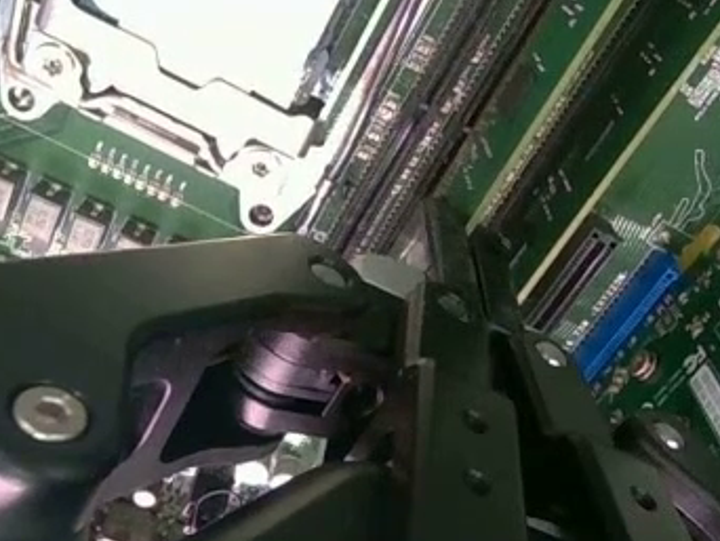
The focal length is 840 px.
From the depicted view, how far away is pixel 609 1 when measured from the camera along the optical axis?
0.143 metres

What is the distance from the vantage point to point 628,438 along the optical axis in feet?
0.389

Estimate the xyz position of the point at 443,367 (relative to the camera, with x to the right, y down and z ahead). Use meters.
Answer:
(0.011, 0.013, 0.111)

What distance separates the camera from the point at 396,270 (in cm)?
14.1

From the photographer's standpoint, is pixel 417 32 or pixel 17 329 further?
pixel 417 32

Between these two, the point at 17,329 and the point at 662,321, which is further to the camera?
the point at 662,321

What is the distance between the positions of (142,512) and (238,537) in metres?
0.170

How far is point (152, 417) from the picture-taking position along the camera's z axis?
10.1cm

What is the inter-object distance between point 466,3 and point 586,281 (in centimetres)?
6.7

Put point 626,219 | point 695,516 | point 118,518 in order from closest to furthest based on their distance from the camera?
point 695,516, point 626,219, point 118,518

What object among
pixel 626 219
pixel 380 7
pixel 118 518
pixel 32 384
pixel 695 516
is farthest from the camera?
pixel 118 518

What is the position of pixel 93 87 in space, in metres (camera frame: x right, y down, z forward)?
(-0.055, -0.038, 0.174)

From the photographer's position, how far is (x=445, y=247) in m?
0.156

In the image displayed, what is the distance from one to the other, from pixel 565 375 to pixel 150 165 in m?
0.106

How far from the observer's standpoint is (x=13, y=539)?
0.069 metres

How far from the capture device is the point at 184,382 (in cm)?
10.1

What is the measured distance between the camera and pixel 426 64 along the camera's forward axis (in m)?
0.172

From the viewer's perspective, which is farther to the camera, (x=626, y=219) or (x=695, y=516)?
(x=626, y=219)

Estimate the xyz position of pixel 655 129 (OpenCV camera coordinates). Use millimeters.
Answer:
(64, -30, 178)

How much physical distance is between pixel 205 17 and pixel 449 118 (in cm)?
5.3

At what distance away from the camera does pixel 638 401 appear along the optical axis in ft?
0.576

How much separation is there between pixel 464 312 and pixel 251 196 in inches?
2.86

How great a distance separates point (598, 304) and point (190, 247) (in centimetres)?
12.2
